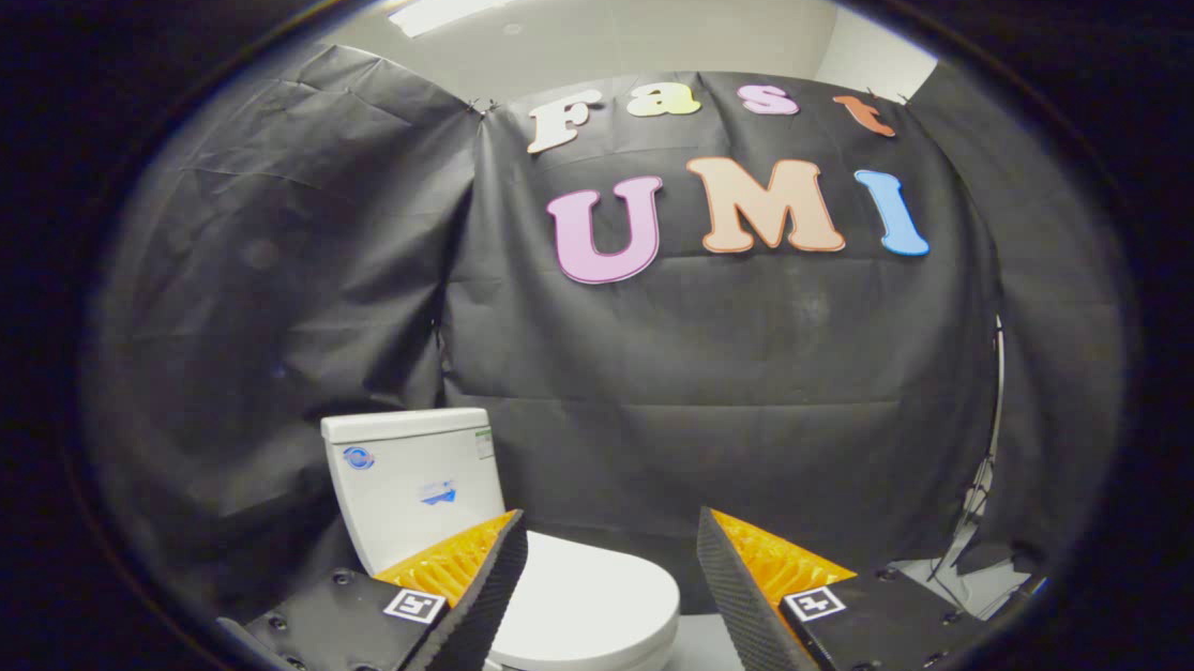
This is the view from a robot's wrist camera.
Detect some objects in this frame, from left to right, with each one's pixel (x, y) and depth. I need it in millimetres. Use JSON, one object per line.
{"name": "purple letter U", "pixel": [578, 258], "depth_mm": 794}
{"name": "brown letter M", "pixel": [792, 191], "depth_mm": 619}

